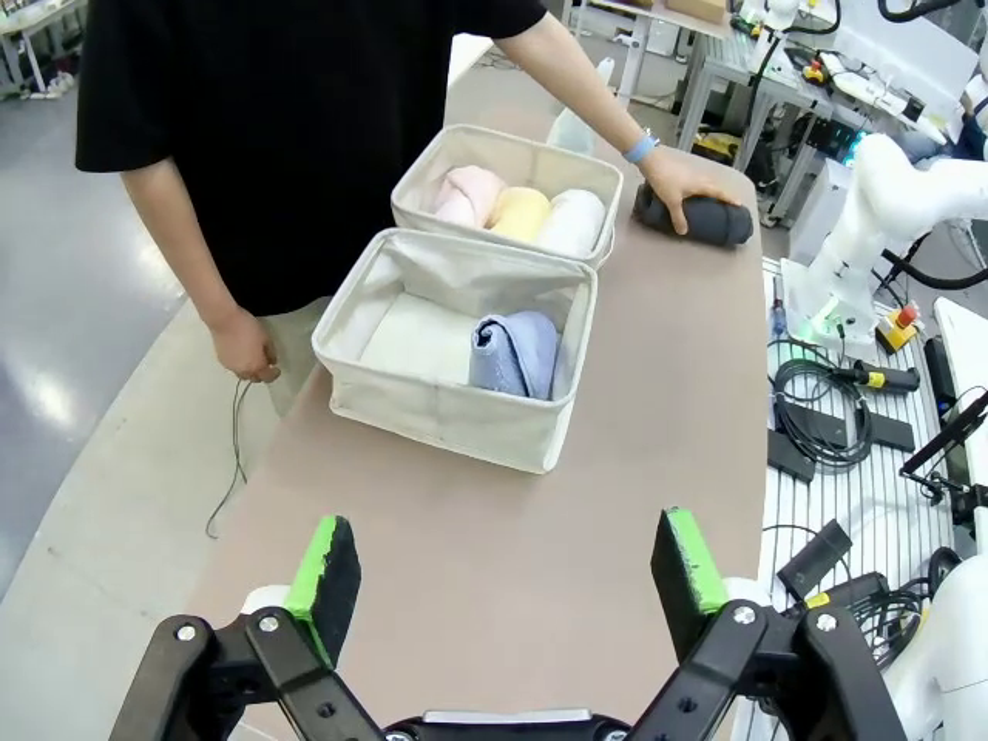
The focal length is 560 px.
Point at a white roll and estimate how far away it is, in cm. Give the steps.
Pixel: (575, 223)
Endpoints: (550, 214), (601, 232)
Span in pixels = √((601 − 550)² + (232 − 214)²) = 54 px
Real span ≈ 7.5 cm
Depth = focal length × real span / span in pixels = 560 × 7.5 / 54 = 77.8 cm
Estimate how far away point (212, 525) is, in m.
1.404
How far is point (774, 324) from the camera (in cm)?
99.9
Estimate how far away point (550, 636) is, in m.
0.529
